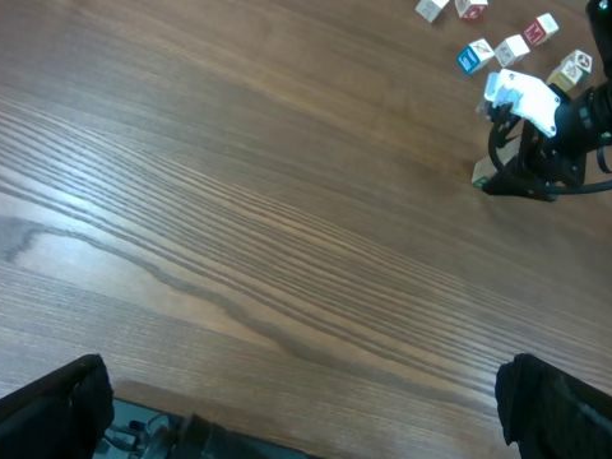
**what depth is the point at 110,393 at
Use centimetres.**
Approximately 9.9 cm

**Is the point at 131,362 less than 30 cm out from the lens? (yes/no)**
No

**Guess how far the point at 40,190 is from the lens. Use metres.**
Approximately 0.405 m

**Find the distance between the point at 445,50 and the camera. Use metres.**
Approximately 0.580 m

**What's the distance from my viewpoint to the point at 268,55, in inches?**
Approximately 20.0 in

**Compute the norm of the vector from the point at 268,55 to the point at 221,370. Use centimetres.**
Approximately 36.7 cm

